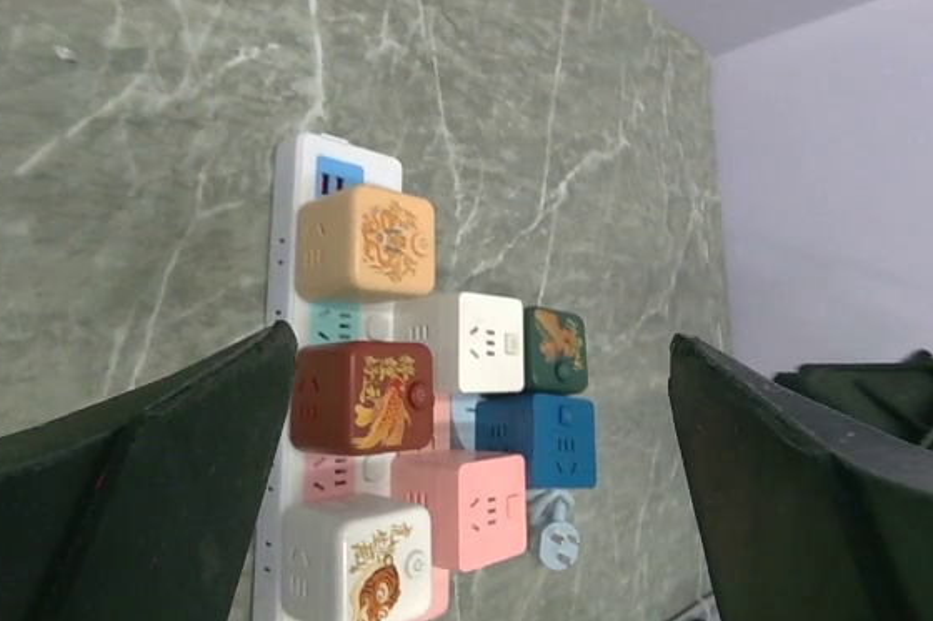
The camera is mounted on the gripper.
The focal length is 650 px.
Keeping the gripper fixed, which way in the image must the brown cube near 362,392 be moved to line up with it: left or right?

right

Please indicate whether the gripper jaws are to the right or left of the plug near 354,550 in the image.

right

